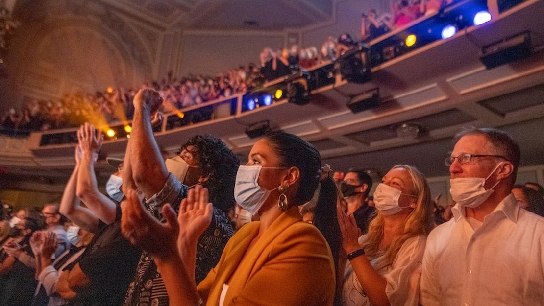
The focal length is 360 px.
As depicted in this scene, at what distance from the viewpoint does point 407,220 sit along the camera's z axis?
6.04ft

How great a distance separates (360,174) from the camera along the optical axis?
2956 millimetres

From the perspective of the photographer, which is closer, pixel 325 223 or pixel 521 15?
pixel 325 223

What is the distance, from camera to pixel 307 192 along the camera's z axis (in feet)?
4.27

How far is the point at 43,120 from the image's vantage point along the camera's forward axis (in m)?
9.84

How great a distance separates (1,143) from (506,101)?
36.3ft

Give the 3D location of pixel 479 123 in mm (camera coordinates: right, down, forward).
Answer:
(2724, -393, 4806)

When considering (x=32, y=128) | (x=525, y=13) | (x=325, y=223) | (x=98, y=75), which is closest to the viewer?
(x=325, y=223)

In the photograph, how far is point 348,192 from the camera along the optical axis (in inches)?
112

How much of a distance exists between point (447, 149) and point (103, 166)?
7.76 m

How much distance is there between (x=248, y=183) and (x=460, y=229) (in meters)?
0.92

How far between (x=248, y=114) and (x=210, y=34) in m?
6.66

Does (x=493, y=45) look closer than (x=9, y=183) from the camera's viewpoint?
Yes

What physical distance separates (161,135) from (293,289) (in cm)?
708

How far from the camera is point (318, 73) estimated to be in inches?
215

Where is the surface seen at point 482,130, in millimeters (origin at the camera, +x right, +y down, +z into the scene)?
(900, -96, 1562)

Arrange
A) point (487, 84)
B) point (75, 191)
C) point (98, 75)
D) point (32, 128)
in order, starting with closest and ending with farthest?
point (75, 191), point (487, 84), point (32, 128), point (98, 75)

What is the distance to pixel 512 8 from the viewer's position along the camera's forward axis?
349 centimetres

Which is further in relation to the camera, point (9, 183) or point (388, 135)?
point (9, 183)

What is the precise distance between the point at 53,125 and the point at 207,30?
5402 mm

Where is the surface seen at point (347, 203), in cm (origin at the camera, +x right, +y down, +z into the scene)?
(62, 42, 298)

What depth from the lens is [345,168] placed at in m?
7.27

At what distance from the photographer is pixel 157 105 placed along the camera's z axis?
1.70 m
